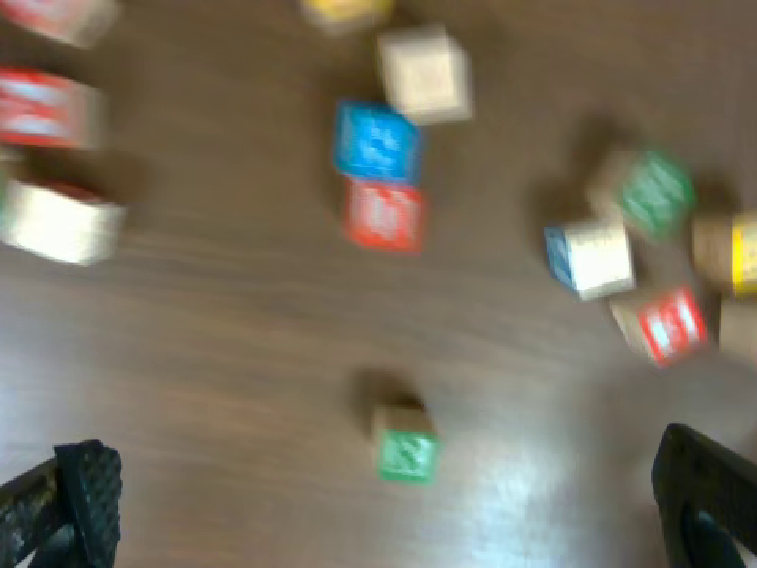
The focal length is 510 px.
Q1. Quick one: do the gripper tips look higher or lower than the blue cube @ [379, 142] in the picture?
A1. lower

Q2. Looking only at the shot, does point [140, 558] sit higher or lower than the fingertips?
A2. lower

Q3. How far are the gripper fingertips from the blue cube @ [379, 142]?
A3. roughly 173 millimeters

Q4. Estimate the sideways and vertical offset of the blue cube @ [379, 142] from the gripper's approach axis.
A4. right 4 millimeters, up 27 millimeters

